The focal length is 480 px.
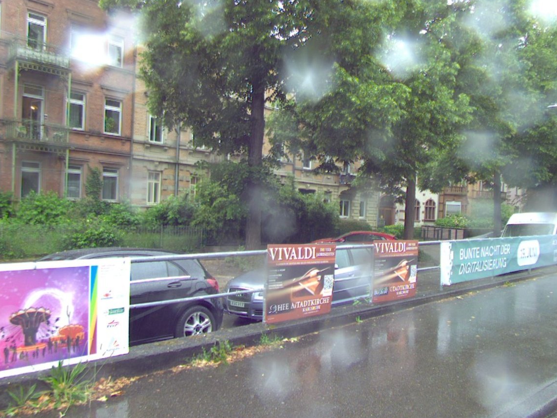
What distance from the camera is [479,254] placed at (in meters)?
9.01

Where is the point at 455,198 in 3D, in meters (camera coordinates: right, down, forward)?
(19.17, -1.09, 53.64)

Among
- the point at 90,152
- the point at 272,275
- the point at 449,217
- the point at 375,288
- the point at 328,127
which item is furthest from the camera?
the point at 449,217

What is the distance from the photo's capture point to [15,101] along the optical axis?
74.7 ft

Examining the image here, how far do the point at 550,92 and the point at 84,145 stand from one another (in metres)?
26.1

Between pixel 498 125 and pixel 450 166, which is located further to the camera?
pixel 450 166

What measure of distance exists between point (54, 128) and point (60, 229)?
8469 millimetres

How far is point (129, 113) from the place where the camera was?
88.5 feet

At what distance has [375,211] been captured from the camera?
44.7m

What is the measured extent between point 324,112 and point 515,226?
12.1 m

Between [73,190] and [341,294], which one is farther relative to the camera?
[73,190]

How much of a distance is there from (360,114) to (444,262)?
500 centimetres

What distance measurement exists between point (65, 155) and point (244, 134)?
11350mm

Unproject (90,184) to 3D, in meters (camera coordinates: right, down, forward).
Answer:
(-10.09, -1.26, 25.45)

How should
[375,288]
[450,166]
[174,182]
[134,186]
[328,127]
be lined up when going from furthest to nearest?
[450,166], [174,182], [134,186], [328,127], [375,288]

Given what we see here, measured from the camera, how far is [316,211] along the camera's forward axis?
2724cm

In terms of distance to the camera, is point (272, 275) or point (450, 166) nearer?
point (272, 275)

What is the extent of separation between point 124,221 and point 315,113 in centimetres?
1371

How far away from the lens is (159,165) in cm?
2848

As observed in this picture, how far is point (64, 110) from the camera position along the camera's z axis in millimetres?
24501

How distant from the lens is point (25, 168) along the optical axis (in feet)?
76.5

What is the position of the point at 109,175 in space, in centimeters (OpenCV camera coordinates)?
(-963, -181, 2709)

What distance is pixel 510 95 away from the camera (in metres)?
22.7
